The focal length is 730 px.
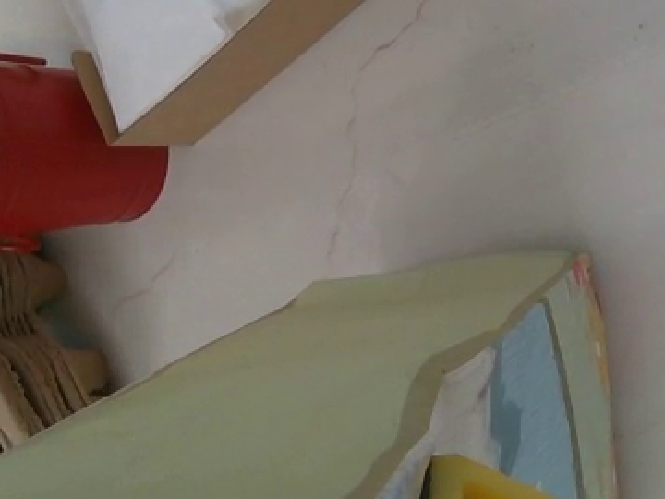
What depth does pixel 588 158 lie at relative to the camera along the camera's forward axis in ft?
0.977

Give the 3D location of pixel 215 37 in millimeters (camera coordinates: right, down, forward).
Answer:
(-54, -99, 344)

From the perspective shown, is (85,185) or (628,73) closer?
(628,73)

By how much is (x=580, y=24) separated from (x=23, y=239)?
0.316 meters

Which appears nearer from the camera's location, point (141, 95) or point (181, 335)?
point (141, 95)

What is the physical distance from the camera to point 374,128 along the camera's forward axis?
1.179 ft

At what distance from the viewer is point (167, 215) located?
0.453 m

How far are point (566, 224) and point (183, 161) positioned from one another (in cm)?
23.4

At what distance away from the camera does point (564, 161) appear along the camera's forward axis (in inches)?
11.97

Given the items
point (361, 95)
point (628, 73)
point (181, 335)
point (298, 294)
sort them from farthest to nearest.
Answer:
point (181, 335) > point (298, 294) > point (361, 95) > point (628, 73)

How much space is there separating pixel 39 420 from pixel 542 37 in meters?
0.333

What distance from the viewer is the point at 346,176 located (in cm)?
37.2

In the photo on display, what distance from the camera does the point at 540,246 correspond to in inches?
12.40

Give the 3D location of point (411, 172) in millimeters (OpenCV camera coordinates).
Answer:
(38, -37, 350)

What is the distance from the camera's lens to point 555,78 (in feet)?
0.993

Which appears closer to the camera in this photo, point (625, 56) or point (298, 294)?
point (625, 56)

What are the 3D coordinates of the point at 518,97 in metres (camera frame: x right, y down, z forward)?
(0.082, -0.068, 0.313)

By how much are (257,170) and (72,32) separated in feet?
0.585

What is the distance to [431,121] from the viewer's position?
0.340 meters

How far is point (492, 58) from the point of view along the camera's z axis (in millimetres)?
319

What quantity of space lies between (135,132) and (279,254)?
0.099m

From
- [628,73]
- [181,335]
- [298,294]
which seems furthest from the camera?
[181,335]

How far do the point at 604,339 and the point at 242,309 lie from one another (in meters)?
0.207
